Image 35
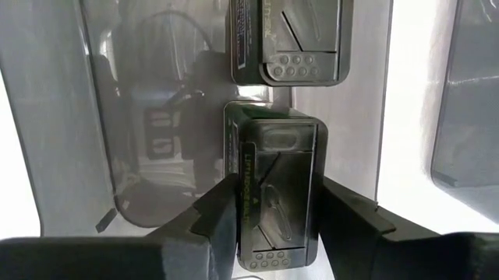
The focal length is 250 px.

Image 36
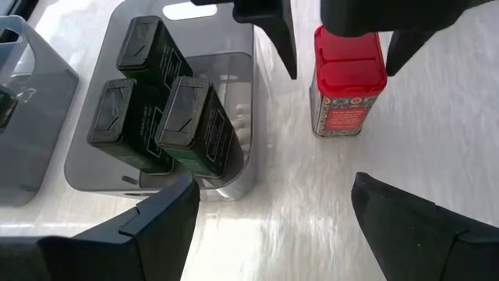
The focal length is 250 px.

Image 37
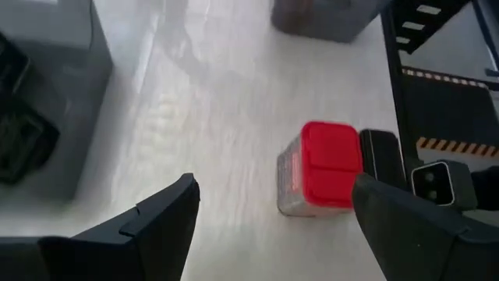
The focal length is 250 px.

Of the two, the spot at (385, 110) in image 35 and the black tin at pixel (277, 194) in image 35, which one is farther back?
The spot at (385, 110) in image 35 lies farther out.
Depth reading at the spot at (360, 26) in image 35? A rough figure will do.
Approximately 163 millimeters.
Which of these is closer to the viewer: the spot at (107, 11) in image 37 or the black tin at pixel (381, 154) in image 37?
Pretty sure it's the black tin at pixel (381, 154) in image 37.
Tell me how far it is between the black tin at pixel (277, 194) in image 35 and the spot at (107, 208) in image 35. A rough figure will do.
About 123 millimeters, straight-line.
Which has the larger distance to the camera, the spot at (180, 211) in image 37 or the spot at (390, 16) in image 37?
The spot at (390, 16) in image 37 is farther.
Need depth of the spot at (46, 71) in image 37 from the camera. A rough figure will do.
I'd estimate 260 millimeters.
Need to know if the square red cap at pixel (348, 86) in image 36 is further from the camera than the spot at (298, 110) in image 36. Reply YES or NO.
NO.
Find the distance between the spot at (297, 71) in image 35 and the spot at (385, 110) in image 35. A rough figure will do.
The distance is about 133 millimeters.
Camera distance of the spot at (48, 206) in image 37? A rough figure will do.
Estimated at 218 millimeters.
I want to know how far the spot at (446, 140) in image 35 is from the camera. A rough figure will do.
It's about 188 millimeters away.
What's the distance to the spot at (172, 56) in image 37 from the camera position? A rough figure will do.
Its depth is about 296 millimeters.
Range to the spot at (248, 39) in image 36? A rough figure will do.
Roughly 287 millimeters from the viewpoint.
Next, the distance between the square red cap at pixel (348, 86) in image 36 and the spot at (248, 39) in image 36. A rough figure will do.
Just about 158 millimeters.
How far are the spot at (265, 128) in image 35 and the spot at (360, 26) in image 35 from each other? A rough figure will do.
roughly 130 millimeters
